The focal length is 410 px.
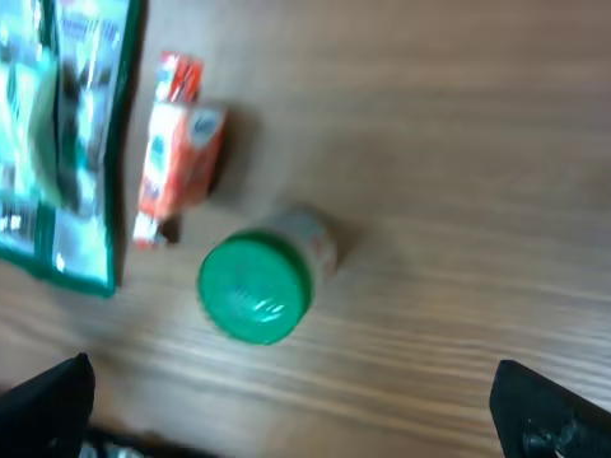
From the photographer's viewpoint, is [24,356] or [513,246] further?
[24,356]

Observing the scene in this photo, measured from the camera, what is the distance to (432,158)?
0.26 metres

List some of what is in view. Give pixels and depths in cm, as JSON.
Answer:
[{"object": "jar", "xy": [255, 288], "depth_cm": 22.8}, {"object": "box", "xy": [177, 150], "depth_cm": 25.4}]

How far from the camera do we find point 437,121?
25.4 centimetres

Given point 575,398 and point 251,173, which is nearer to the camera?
point 575,398

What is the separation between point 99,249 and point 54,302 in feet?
0.37

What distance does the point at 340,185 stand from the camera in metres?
0.28

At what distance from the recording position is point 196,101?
0.30 metres

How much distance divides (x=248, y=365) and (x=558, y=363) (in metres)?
0.23

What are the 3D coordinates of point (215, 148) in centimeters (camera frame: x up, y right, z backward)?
(5.8, -6.5, -29.5)

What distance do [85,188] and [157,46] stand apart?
12.7 cm

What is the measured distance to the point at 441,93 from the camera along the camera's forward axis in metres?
0.25

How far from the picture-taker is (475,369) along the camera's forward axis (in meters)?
0.29

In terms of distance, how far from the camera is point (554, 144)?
9.42 inches

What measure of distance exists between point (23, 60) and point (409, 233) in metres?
0.31

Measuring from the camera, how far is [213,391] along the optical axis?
377 mm

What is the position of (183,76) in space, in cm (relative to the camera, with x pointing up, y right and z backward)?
(10.8, -8.6, -28.9)
